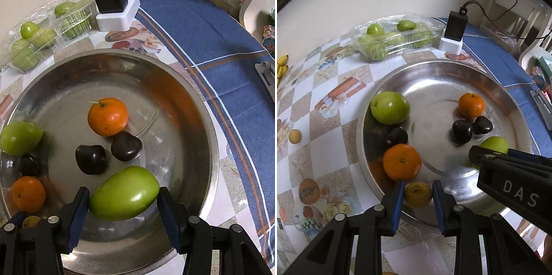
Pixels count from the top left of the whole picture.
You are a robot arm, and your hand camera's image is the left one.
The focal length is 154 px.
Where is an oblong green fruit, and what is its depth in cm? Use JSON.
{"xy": [124, 193], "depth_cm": 10.1}
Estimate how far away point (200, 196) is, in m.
0.105
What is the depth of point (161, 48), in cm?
16.3
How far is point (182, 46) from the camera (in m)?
0.159
